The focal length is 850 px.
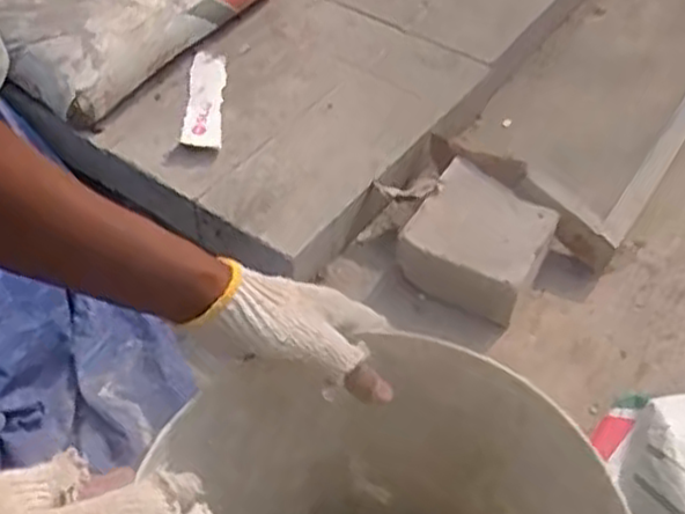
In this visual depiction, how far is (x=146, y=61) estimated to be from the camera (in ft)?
4.969

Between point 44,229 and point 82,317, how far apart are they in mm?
873

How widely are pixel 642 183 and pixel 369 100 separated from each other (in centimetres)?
51.3

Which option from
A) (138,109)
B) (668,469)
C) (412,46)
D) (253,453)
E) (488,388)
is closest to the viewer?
(488,388)

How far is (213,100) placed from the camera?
151.0 cm

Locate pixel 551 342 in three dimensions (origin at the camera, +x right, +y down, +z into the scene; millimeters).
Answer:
(321, 131, 1309)

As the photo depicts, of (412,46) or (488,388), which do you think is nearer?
(488,388)

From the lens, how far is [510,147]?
5.279 ft

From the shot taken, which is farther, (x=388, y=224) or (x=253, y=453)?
(x=388, y=224)

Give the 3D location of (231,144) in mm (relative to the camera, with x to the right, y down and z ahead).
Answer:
(-190, -194, 1448)

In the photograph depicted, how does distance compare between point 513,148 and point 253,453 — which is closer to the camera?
point 253,453

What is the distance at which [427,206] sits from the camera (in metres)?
1.342

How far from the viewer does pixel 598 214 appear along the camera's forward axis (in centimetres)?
133.9

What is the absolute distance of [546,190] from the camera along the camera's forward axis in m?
1.430

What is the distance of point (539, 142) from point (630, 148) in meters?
0.179

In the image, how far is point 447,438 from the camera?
0.663 m

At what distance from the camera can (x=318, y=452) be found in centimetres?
71.6

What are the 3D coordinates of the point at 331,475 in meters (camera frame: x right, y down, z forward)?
(-0.010, 0.192, 0.746)

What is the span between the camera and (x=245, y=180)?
139.3 cm

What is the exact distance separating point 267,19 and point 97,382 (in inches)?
35.86

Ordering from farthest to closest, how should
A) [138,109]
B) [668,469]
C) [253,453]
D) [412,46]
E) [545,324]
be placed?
[412,46] → [138,109] → [545,324] → [668,469] → [253,453]

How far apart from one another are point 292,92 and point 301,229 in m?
0.407

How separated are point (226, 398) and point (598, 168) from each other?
3.463 ft
